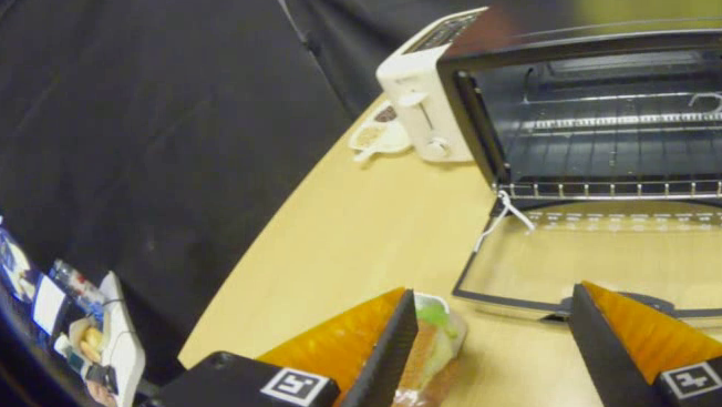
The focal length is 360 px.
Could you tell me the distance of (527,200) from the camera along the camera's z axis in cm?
34.0

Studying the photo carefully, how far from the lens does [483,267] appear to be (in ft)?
1.065

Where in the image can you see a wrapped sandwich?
(430,367)

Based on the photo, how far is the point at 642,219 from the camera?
25.5cm

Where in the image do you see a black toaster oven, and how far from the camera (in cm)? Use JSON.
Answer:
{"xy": [651, 79], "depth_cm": 30.2}

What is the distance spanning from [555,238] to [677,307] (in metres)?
0.142

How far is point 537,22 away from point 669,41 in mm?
119

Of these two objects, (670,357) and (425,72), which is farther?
(425,72)

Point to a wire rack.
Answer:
(629, 123)

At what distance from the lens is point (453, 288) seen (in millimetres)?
318

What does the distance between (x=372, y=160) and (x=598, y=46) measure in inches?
16.83

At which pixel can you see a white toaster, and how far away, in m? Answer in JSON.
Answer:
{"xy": [424, 101], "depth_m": 0.396}

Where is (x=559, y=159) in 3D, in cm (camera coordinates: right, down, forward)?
(20.2, -5.0, 32.2)

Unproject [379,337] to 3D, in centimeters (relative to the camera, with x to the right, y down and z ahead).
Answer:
(0.2, 5.3, 11.5)

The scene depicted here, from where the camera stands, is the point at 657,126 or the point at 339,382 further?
the point at 657,126

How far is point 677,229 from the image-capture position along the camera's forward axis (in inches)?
8.86

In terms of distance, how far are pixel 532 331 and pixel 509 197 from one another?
162mm

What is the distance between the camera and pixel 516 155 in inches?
13.56

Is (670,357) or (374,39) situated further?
(374,39)

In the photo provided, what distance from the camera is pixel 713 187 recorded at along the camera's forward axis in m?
0.200

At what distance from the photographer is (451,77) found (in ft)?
0.875
